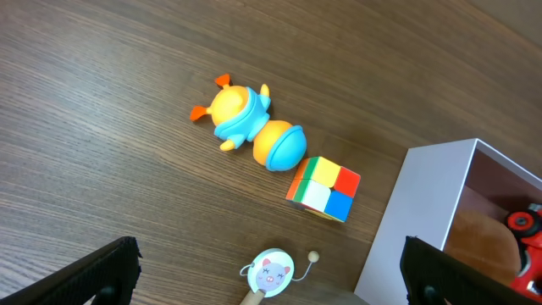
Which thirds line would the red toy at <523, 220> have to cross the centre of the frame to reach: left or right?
left
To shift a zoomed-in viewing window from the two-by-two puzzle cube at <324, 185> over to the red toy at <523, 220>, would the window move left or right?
right
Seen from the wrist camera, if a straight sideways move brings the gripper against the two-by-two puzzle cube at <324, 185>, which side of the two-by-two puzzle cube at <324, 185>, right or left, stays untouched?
right
